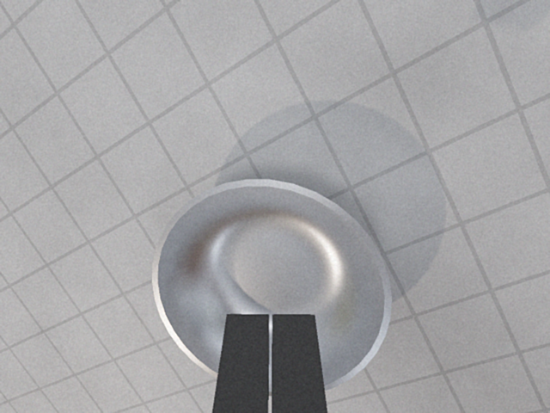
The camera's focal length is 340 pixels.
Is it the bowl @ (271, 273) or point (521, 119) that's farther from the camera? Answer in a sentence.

The bowl @ (271, 273) is further.

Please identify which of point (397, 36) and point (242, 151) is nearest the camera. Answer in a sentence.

Point (397, 36) is nearer the lens.

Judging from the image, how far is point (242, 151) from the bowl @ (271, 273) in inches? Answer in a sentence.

I'd say 2.7 inches.

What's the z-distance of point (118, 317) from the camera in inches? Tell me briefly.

Close to 8.8 inches.

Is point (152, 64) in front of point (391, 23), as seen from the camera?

no

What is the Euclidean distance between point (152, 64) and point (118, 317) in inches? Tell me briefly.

Straight line: 6.3 inches.

